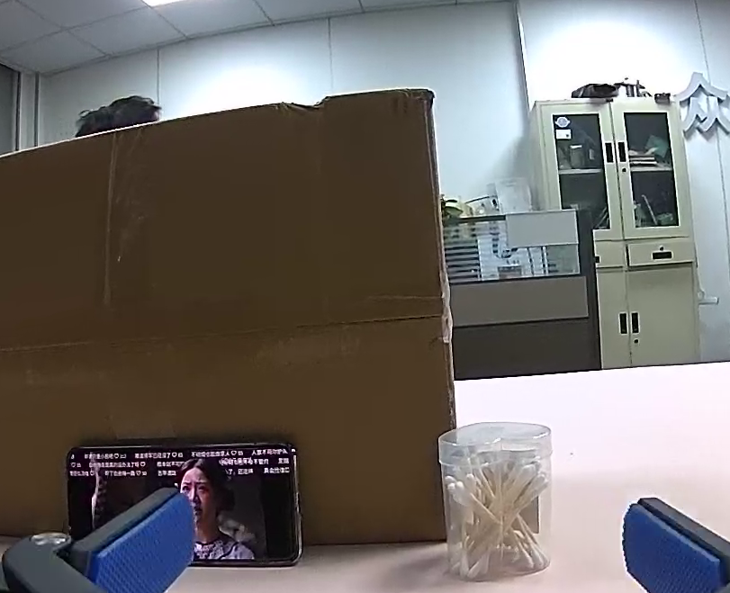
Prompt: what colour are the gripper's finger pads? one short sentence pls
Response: The gripper's finger pads are blue.

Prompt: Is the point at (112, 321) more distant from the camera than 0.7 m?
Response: No

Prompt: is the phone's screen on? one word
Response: Yes

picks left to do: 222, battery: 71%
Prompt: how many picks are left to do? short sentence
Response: There are 222 picks left to do.

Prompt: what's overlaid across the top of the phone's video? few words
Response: rows of small white text

